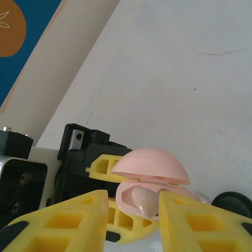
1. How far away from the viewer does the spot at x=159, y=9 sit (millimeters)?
~489 mm
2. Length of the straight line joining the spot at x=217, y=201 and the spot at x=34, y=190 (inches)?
~7.7 in
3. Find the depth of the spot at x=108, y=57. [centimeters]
~56.2 cm
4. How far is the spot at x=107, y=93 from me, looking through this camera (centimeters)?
~50.0 cm
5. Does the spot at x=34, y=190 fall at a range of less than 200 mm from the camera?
yes
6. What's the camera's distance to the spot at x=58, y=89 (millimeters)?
~714 mm
